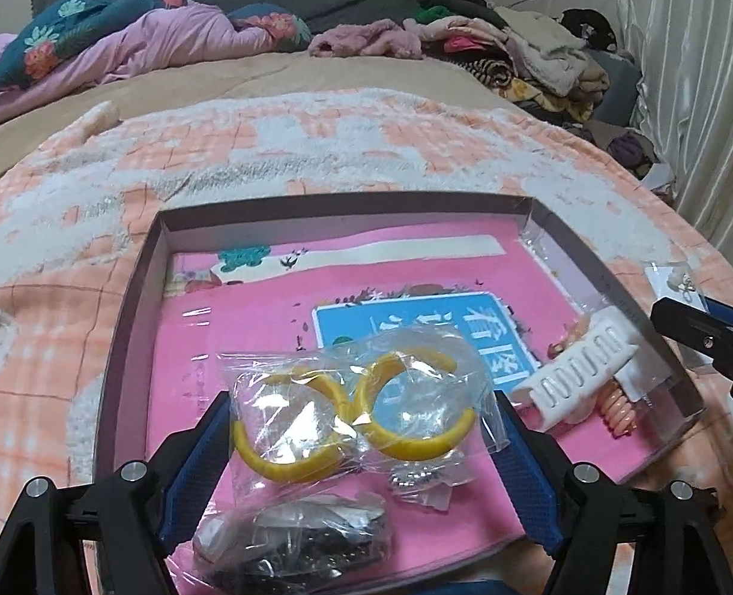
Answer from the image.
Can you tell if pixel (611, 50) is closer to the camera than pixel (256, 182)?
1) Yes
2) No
2)

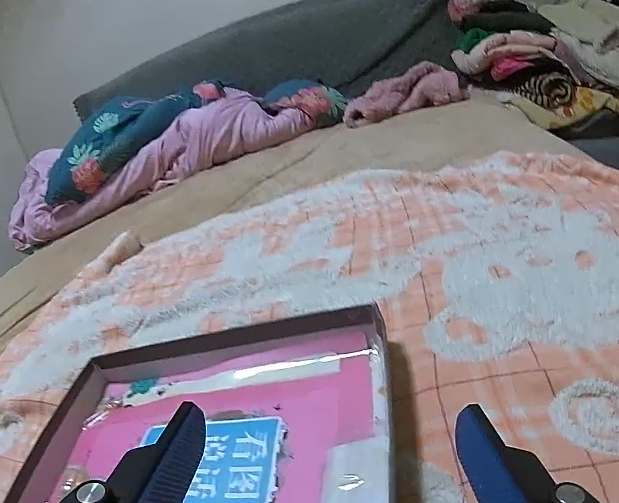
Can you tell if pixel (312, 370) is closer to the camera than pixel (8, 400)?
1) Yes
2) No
1)

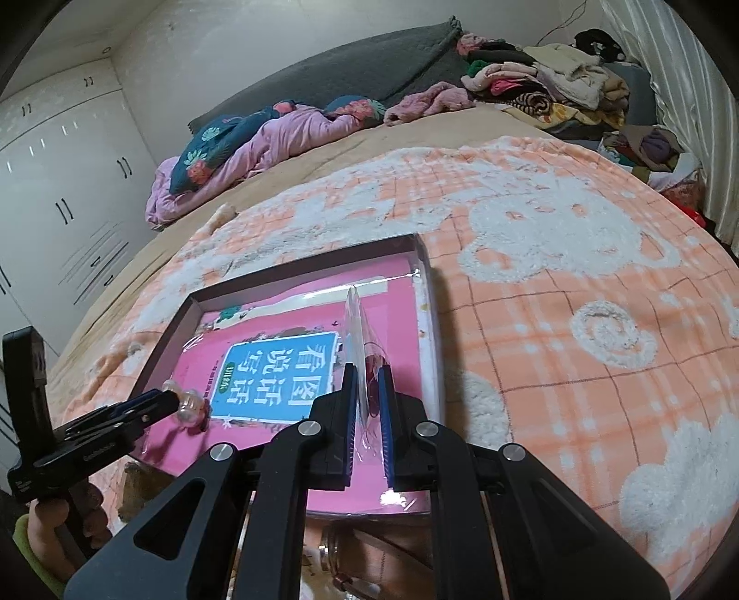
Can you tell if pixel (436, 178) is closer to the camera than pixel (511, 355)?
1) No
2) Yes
1)

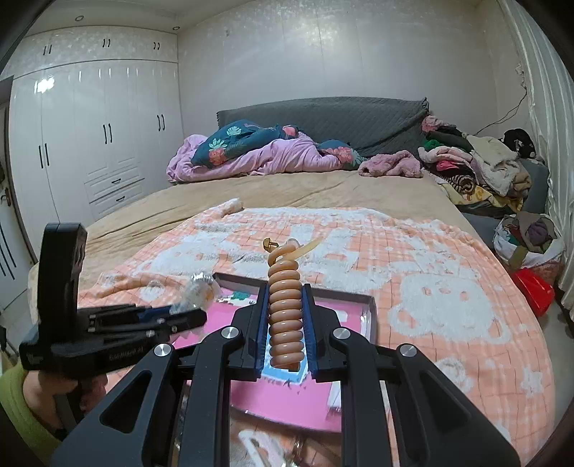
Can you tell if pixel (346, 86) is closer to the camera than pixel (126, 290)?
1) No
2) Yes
1)

